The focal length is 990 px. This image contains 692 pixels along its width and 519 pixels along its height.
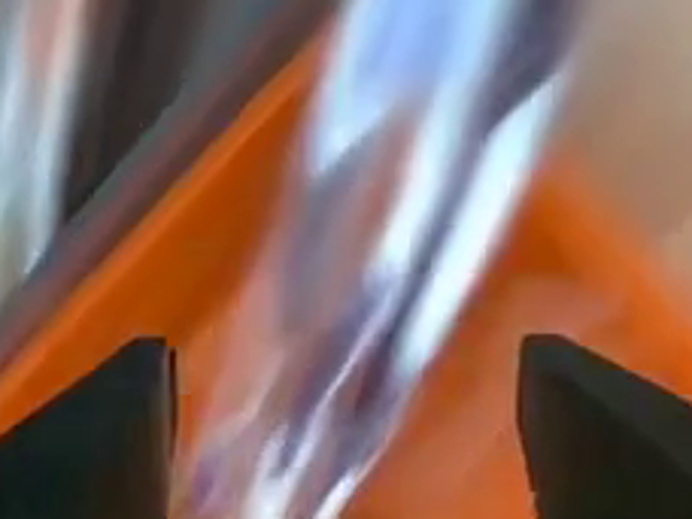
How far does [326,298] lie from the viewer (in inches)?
7.24

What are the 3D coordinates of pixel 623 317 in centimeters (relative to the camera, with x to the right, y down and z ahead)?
(4.5, 0.9, 16.8)

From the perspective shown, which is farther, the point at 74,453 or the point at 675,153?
the point at 675,153

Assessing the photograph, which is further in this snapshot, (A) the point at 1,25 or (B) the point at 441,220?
(A) the point at 1,25

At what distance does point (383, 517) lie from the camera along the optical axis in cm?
23.7

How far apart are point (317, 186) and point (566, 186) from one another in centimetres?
4.2

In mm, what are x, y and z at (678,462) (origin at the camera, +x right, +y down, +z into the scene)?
(25, 15, 78)

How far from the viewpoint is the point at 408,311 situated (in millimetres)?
175

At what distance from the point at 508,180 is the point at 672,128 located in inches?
2.62

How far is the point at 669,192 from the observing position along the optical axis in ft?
0.689

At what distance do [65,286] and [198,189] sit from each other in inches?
1.37

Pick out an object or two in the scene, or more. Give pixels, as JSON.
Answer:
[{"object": "orange basket", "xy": [605, 341]}]

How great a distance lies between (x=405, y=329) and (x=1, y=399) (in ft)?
0.301

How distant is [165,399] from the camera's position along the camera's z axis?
0.092 m

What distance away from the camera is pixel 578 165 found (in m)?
0.215

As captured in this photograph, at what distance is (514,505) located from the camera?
22.9 centimetres

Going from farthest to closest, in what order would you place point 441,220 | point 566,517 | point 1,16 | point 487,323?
point 487,323
point 1,16
point 441,220
point 566,517

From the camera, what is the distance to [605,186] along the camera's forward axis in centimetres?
21.4
